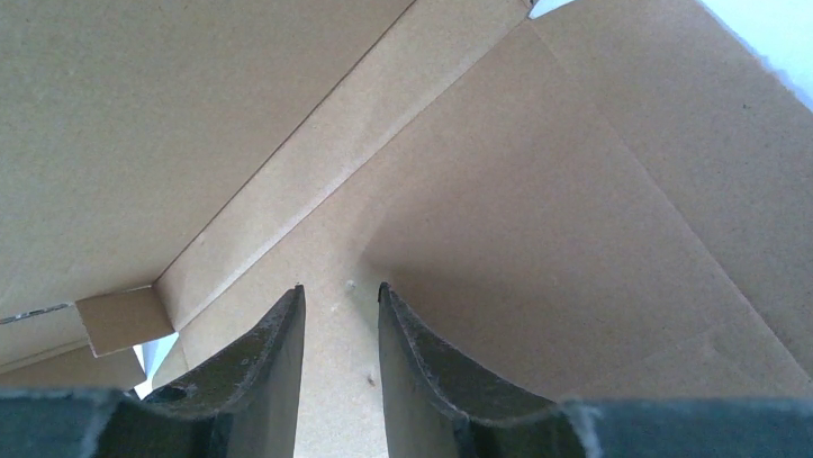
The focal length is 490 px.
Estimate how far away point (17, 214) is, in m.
0.135
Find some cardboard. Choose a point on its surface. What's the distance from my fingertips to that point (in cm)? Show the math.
Where the fingertips would meet: pixel (341, 301), depth ≈ 14.9 cm
Cardboard: pixel (126, 322), depth ≈ 22.1 cm
Ahead = object depth − fingertip depth = 22.1 − 14.9 = 7.2 cm
Right of the fingertips ≈ -9.9 cm
Down from the fingertips ≈ 1.8 cm
Total distance = √(ahead² + right² + down²) = √(7.2² + (-9.9)² + 1.8²) = 12.4 cm
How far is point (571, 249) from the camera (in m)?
0.121
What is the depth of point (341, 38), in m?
0.142
